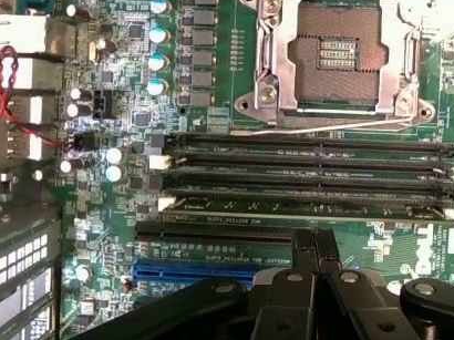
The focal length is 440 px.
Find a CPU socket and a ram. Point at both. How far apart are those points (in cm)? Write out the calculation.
CPU socket: at (338, 57), depth ≈ 22.3 cm
Ram: at (305, 207), depth ≈ 22.4 cm
Gap in the image plane ≈ 7.9 cm
Depth gap = 22.4 - 22.3 = 0.1 cm
Total distance = √(gap in the image plane² + depth gap²) = √(7.9² + 0.1²) = 7.9 cm
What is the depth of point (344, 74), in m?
0.223
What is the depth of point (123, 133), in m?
0.228
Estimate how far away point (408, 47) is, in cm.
21.9
